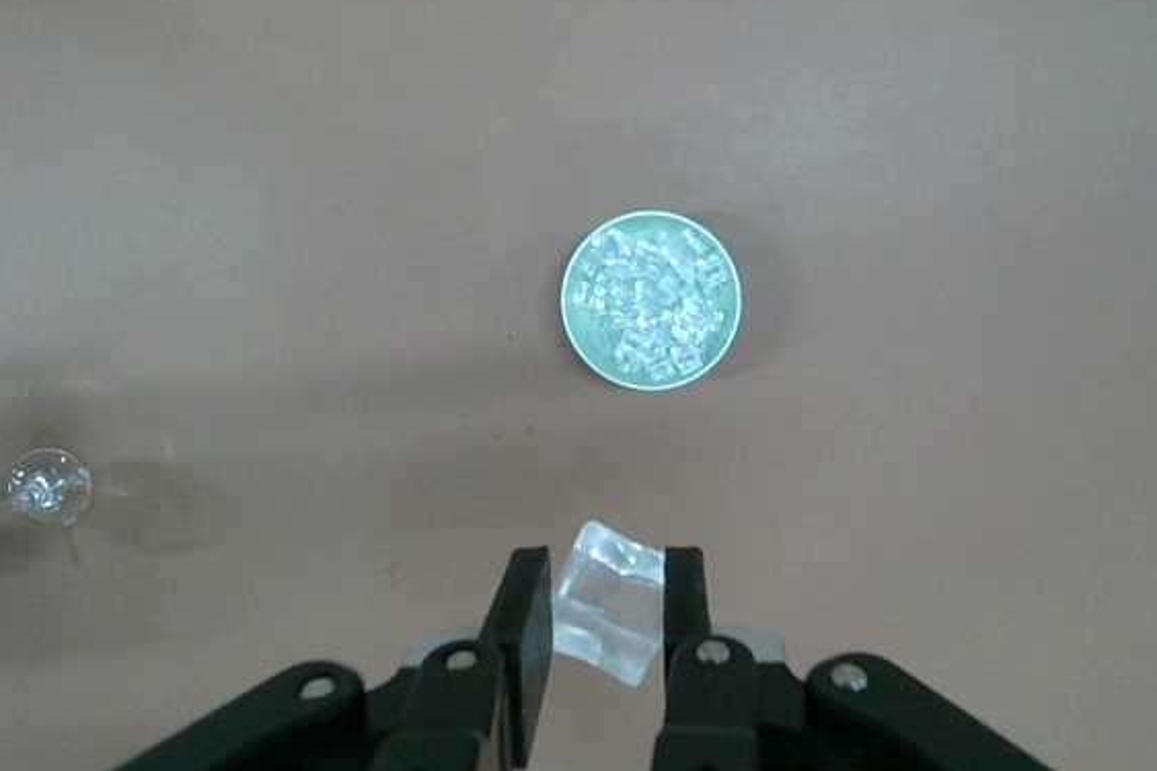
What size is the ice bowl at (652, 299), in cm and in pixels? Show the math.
Actual span ≈ 13.7 cm
Edges: (562, 301), (742, 301)
Span in the image = 742 - 562 = 180 px
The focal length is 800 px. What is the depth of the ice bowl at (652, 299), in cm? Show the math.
Depth = focal length * actual span / span in the image = 800 * 13.7 / 180 = 60.9 cm
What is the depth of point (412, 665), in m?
0.125
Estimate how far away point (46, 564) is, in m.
0.691
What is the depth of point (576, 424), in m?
0.661
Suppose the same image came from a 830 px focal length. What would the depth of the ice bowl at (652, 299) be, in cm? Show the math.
Depth = focal length * actual span / span in the image = 830 * 13.7 / 180 = 63.2 cm
